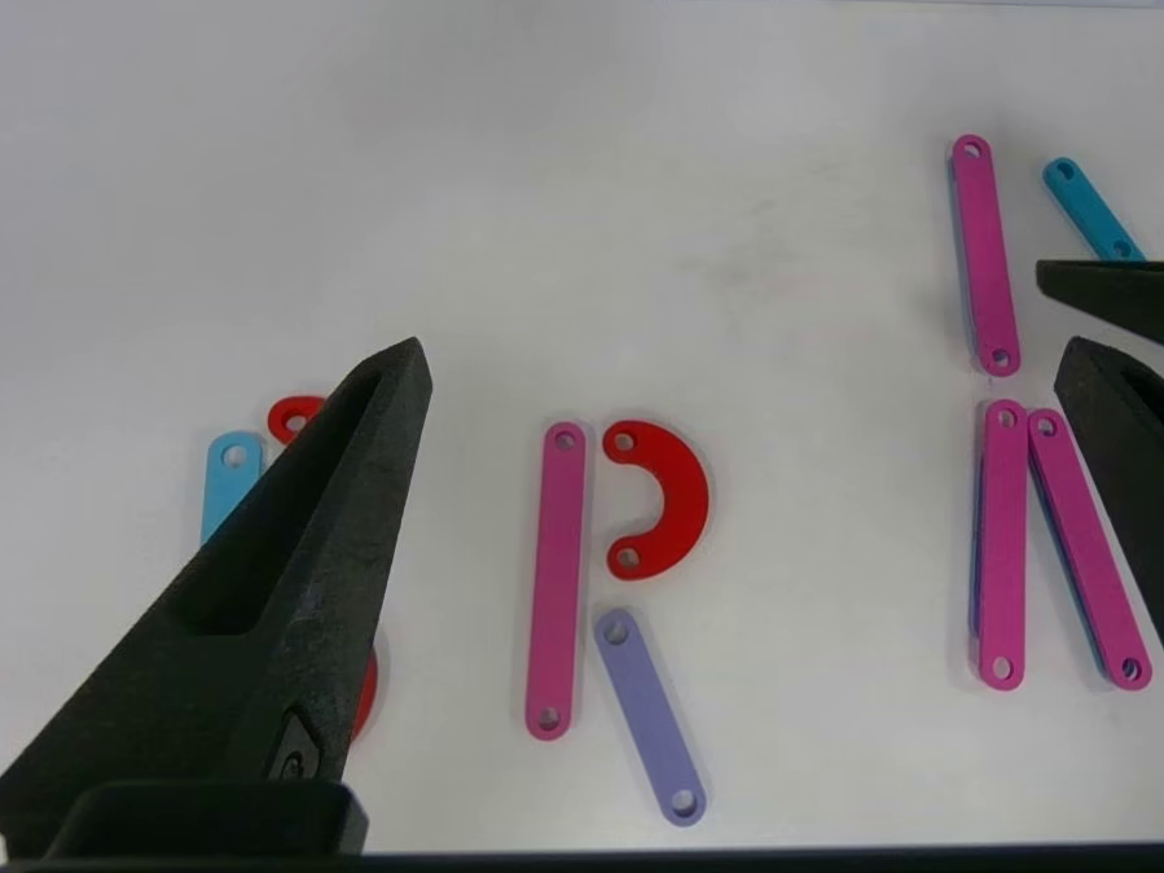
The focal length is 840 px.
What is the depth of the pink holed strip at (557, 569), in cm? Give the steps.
Actual size ≈ 12.9 cm
Edge pixels: (546, 740), (568, 422)
Size in pixels = √((568 − 546)² + (740 − 422)²) = 319 px
Depth = focal length × actual size ÷ size in pixels = 840 × 12.9 ÷ 319 = 34.0 cm
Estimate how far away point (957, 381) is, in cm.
40.5
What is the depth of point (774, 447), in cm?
38.2
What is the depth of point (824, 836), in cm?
33.4
